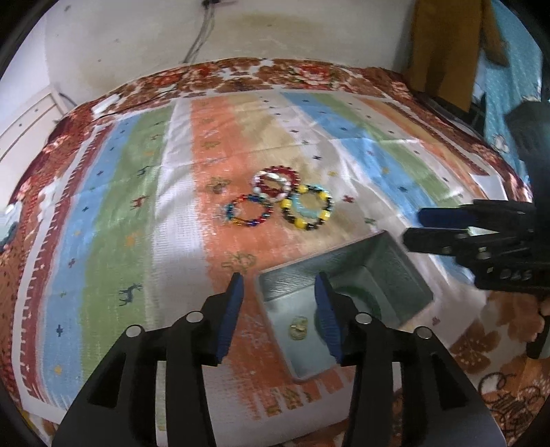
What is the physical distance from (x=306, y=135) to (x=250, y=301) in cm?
38.3

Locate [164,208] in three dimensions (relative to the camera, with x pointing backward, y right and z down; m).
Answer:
(-0.285, -0.171, -0.028)

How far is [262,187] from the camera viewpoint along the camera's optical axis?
32.5 cm

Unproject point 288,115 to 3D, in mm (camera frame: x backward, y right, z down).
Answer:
(-524, 26, -308)

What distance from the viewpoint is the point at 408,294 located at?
0.558 feet

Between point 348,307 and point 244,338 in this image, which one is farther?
point 244,338

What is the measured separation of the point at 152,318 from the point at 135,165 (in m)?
0.326

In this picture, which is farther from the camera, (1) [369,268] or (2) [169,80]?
(2) [169,80]

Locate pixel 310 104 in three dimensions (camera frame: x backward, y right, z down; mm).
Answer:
(-609, 104, -407)

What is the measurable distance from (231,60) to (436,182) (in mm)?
1002

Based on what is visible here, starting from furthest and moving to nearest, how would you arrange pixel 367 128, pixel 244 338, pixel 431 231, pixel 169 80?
1. pixel 169 80
2. pixel 367 128
3. pixel 244 338
4. pixel 431 231

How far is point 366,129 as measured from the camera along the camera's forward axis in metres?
0.518

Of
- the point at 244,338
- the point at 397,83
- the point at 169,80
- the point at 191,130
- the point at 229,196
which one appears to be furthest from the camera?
the point at 397,83

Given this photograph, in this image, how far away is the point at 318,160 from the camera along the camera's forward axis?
38.6 centimetres

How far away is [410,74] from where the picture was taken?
788 millimetres

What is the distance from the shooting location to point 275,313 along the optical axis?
200 mm

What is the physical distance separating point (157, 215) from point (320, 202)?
24.8 cm

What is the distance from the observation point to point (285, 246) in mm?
262

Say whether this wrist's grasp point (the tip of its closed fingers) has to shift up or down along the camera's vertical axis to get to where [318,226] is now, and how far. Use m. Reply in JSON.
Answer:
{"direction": "up", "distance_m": 0.036}

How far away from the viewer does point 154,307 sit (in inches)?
7.55

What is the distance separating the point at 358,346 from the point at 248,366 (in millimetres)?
147

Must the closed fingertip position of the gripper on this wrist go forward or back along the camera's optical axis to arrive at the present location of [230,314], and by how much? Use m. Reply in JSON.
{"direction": "back", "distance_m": 0.044}

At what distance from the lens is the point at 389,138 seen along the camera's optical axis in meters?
0.505

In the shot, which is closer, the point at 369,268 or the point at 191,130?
the point at 369,268

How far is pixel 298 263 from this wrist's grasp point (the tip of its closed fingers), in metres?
0.048

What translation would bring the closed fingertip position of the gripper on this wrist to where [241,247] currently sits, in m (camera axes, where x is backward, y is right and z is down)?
(-0.127, -0.046, -0.010)

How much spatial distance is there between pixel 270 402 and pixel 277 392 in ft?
0.042
